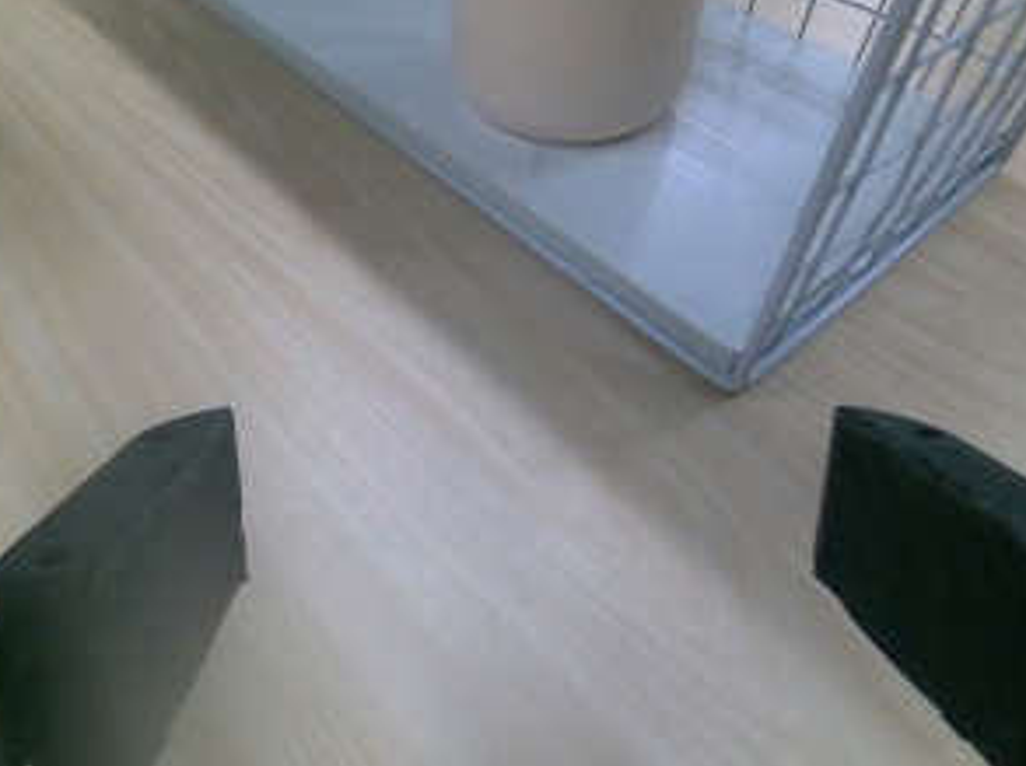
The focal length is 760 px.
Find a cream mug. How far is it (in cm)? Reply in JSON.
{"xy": [572, 47], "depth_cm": 22.7}
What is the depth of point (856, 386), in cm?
21.7
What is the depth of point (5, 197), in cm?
27.3
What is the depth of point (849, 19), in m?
0.323
